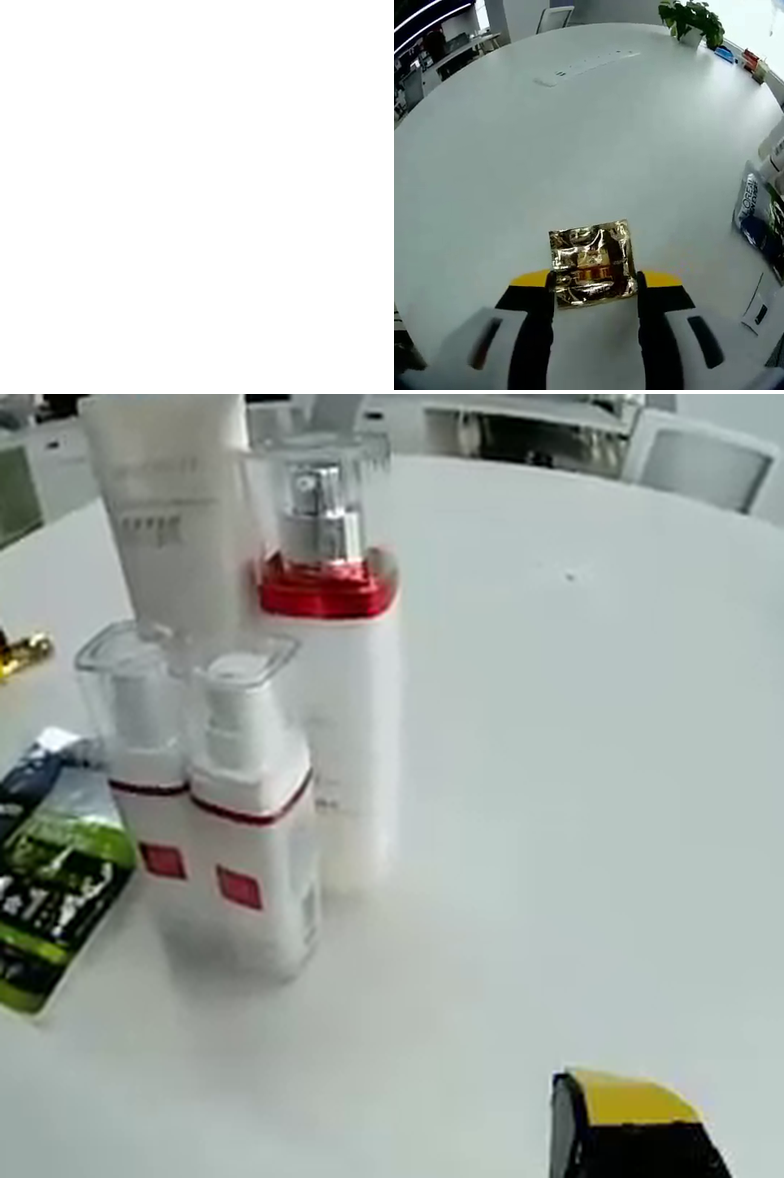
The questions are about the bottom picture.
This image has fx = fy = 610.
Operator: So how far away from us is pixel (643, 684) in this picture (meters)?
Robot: 0.385 meters
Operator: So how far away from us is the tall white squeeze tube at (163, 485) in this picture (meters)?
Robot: 0.158 meters
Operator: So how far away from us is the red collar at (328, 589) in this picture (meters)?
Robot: 0.161 meters
